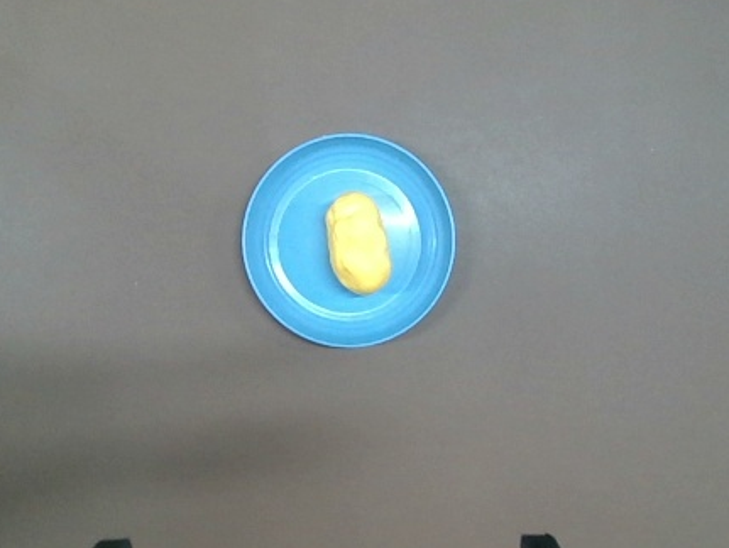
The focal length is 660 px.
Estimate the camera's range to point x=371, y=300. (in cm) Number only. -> 62.1
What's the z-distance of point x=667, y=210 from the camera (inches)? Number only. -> 24.7
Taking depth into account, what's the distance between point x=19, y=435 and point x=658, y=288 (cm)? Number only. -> 63.9
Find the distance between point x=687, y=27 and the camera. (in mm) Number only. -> 621
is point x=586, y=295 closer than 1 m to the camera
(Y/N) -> Y
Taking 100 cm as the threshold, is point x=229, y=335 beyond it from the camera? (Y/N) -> N
